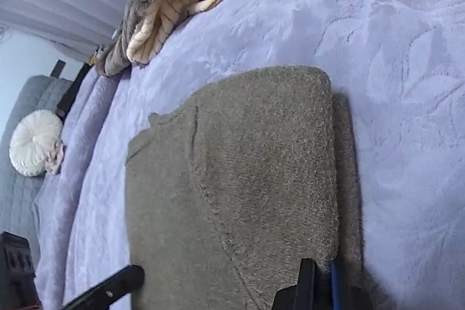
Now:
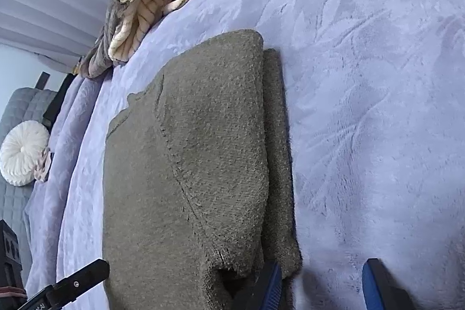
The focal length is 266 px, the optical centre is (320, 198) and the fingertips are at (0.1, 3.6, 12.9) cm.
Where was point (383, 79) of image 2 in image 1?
out of view
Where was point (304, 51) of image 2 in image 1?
[388, 109]
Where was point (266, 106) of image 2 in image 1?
[339, 178]
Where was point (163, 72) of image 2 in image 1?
[196, 103]
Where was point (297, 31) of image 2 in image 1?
[375, 75]
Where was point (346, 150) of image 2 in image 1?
[436, 252]
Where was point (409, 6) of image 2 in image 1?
out of view
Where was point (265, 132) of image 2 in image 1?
[339, 216]
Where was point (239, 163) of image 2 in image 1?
[306, 251]
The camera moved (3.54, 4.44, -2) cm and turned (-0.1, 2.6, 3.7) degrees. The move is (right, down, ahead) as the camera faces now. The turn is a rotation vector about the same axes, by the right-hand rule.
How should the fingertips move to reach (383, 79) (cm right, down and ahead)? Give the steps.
In image 1: out of view, so can't triangulate
Depth ≈ 12.0 cm
Right of the camera ≈ 3.1 cm
Down from the camera ≈ -5.9 cm
Offset = (right, down, depth) - fingertips = (3.1, -5.9, 12.0) - (0.1, 3.6, 12.9) = (3.0, -9.5, -0.9) cm
If I closed now, would that point be between the fingertips? no
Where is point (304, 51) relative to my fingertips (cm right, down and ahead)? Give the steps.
In image 1: (388, 109)
Lens distortion: large, but it has little effect on this depth
With the camera's turn undone = (388, 109) rotated by (0.1, -2.6, -3.7) degrees = (370, 106)
Parallax in x = 370 - 304 = 66 px
Pixels from centre = 370 - 320 = 50 px
Depth = (focal length * move right - pixels from centre * move ahead) / parallax = (266 * 3.54 - 50 * (-2)) / 66 = (941.64 - (-100)) / 66 = 1041.64 / 66 = 15.8 cm
Right of the camera ≈ -1.0 cm
Down from the camera ≈ -9.8 cm
Offset = (right, down, depth) - fingertips = (-1.0, -9.8, 15.8) - (0.1, 3.6, 12.9) = (-1.1, -13.4, 2.9) cm
If I closed now, would that point be between the fingertips? no
